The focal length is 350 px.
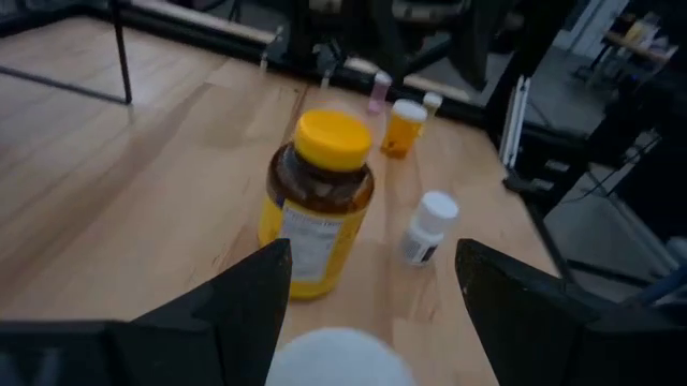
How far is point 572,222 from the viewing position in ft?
6.49

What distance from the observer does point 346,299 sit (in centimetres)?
29.0

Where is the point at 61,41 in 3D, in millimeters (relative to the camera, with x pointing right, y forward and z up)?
(-410, 496, 225)

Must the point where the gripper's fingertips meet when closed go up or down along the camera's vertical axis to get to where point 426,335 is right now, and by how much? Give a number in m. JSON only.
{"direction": "down", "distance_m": 0.095}

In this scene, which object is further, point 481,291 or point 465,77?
point 465,77

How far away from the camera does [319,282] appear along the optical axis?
0.862 ft

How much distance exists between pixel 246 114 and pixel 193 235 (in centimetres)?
23.0

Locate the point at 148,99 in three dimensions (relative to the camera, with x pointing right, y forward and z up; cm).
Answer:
(-25.1, 43.9, 12.4)

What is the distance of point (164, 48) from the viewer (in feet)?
1.86

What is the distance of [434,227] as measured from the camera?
309 mm

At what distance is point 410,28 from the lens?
277mm

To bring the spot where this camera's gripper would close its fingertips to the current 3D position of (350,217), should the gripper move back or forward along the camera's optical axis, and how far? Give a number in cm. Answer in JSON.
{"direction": "forward", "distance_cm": 11.6}

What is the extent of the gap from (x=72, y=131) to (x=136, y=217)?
14.7 centimetres

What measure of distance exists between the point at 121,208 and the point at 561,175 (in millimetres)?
723

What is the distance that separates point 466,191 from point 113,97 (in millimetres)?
468

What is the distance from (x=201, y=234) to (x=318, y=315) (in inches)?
4.85

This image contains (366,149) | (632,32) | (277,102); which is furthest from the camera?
(632,32)

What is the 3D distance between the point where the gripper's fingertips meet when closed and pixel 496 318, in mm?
39

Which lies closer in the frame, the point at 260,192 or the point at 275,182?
the point at 275,182

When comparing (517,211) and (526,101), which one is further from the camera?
(526,101)

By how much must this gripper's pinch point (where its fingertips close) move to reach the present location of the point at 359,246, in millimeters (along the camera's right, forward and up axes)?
(3, 231, -29)

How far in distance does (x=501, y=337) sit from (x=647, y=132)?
0.73 metres

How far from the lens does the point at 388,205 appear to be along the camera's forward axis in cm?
40.2

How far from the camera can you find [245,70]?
1.918ft

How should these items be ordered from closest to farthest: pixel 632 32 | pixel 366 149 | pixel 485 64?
pixel 366 149 < pixel 485 64 < pixel 632 32

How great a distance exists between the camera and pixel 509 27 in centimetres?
28.6

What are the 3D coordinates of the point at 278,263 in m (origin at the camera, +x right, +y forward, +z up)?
(-0.017, 0.089, -0.017)
